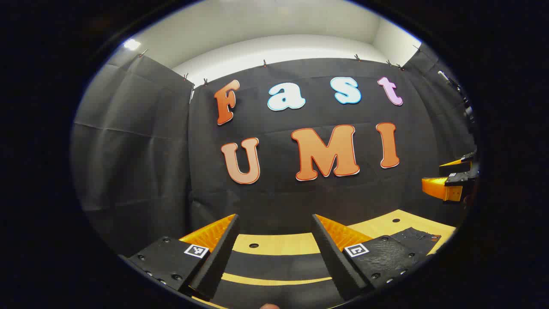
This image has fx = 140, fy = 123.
[request] What's the z-distance of the wooden table at pixel (296, 244) from the camera, in inches?
[reply] Around 24.8 inches
[request] Of the spot at pixel (235, 93) and the spot at pixel (321, 83), which sits deeper in the scene?
[reply] The spot at pixel (235, 93)
[request] does the spot at pixel (223, 127) sit closer to the lens than the spot at pixel (294, 249) does
(Y/N)
[reply] N
[request] What distance separates the spot at pixel (249, 233) from the camera, in inches?
[reply] Around 32.9 inches
[request] Check if the spot at pixel (386, 178) is closer to camera than the spot at pixel (227, 101). (Y/N)
[reply] Y
[request] I'm wondering how far the spot at pixel (249, 233) is from the wooden table at pixel (296, 244). Give it in inches.
[reply] Around 14.5 inches
